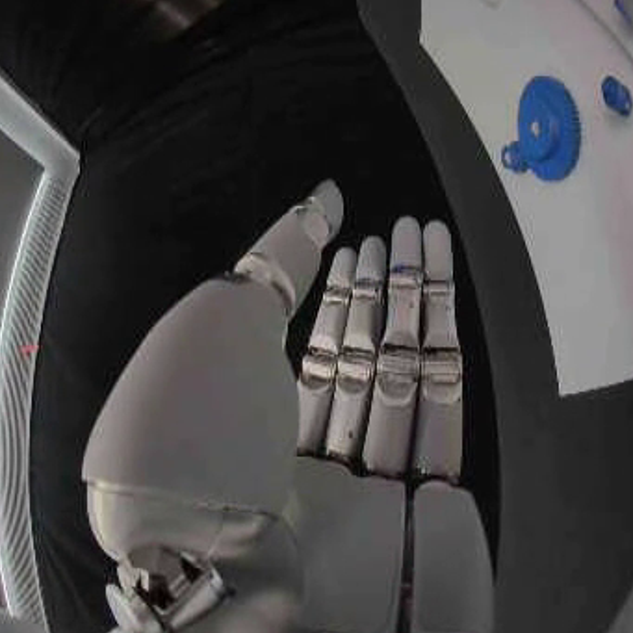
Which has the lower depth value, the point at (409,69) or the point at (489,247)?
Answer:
Comparing the point at (409,69) and the point at (489,247), the smaller distance from the camera belongs to the point at (489,247).
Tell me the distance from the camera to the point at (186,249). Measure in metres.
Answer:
The depth at the point at (186,249) is 0.753 metres.
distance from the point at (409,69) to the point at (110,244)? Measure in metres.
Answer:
The actual distance between the point at (409,69) and the point at (110,244) is close to 1.175 metres.
